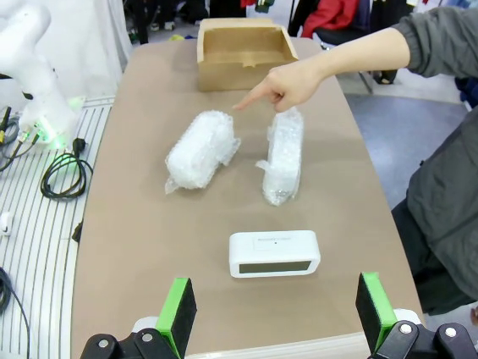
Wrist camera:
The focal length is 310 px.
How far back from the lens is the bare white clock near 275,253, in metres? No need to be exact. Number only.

0.44

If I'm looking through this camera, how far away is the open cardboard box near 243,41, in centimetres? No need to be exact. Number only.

82

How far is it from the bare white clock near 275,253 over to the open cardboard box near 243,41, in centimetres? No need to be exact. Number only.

66

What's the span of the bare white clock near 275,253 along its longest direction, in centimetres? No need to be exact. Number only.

13

